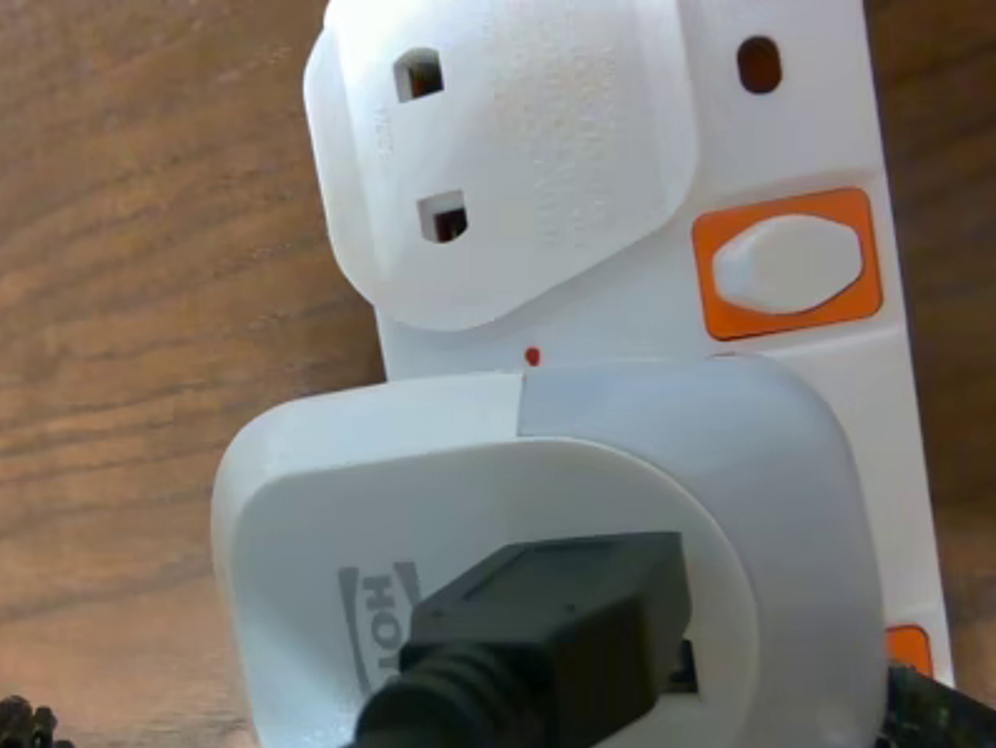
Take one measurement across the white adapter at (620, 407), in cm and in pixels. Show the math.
True span ≈ 7.4 cm
Endpoints: (282, 407), (914, 407)
Span in pixels = 914 − 282 = 632 px
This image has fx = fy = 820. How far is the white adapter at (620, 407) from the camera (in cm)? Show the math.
Distance from the camera = focal length × true span ÷ span in pixels = 820 × 7.4 ÷ 632 = 9.6 cm
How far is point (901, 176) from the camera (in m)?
0.11
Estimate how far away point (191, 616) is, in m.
0.16
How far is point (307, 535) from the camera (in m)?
0.08
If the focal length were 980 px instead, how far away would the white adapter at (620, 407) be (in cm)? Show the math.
Distance from the camera = focal length × true span ÷ span in pixels = 980 × 7.4 ÷ 632 = 11.5 cm
